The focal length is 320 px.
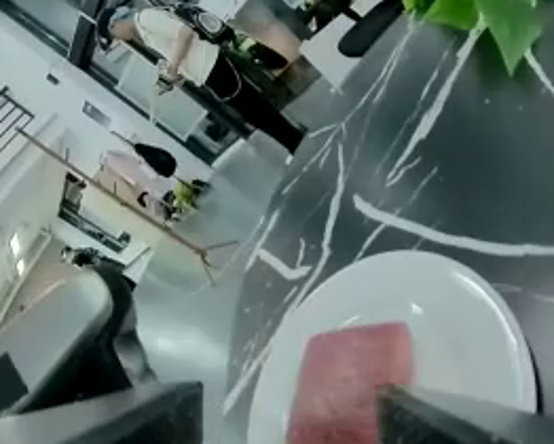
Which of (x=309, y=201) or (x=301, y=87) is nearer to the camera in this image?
(x=309, y=201)

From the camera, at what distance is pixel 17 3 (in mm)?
3152

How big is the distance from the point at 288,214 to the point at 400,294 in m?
0.186

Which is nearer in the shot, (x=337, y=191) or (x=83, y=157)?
(x=337, y=191)

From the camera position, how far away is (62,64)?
3605mm

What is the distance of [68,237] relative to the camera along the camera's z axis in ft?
15.323

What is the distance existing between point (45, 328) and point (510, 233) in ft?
0.661

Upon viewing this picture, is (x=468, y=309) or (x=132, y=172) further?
(x=132, y=172)

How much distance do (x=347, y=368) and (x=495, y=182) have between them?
12.3cm

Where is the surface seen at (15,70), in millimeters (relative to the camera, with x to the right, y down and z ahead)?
(-3704, -2172, 3599)

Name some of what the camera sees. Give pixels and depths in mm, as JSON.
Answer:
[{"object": "plate", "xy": [455, 301], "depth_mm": 126}]

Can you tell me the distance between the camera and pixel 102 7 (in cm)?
311.0

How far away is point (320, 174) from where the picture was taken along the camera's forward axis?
12.70 inches

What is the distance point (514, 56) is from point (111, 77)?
4.912m

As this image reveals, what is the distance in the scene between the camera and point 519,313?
4.25 inches

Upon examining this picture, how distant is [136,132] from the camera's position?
13.724 ft

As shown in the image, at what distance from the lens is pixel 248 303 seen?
11.23 inches

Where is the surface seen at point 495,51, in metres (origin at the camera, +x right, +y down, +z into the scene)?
(0.171, -0.134, 0.207)
